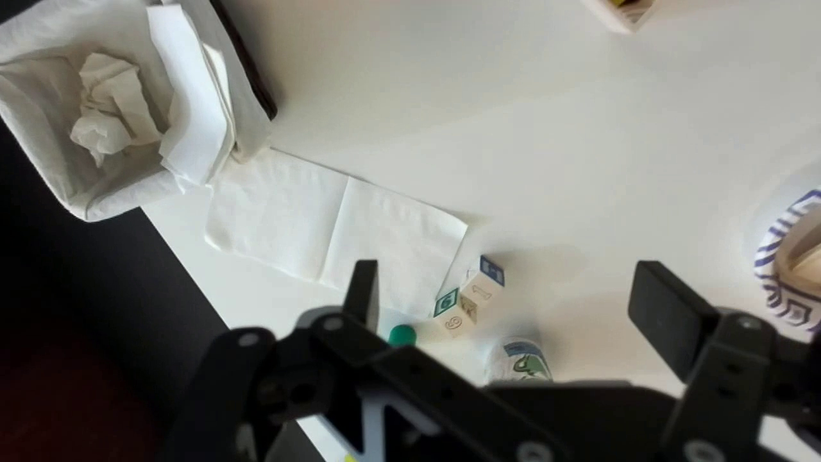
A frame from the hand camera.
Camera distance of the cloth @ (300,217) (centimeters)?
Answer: 45.9 cm
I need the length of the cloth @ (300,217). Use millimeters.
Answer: 242 mm
